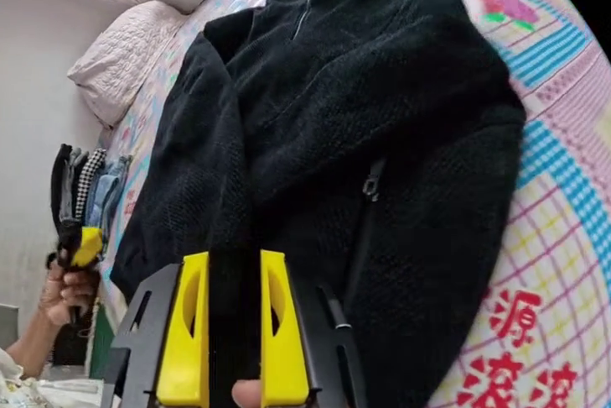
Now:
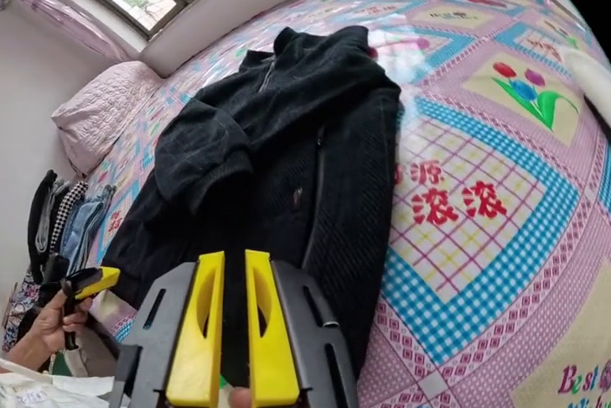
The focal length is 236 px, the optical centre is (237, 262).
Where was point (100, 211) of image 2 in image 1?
[116, 186]
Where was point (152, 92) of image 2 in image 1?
[174, 32]
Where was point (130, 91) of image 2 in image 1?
[149, 33]
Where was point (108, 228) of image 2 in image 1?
[124, 210]
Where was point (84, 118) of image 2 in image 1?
[102, 71]
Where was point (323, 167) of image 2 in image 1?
[361, 260]
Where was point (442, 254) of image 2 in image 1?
out of view
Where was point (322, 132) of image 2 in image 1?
[373, 169]
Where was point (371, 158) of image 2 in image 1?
[445, 298]
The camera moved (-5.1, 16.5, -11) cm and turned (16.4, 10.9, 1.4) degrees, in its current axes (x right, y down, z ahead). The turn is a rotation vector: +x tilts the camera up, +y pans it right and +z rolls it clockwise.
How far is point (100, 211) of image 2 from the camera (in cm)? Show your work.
Same point in image 1: (116, 186)
Lens distortion: too large to triangulate
Depth ≈ 88.8 cm
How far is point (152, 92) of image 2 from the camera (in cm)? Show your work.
Same point in image 1: (174, 32)
Lens distortion: too large to triangulate
Depth ≈ 189.0 cm
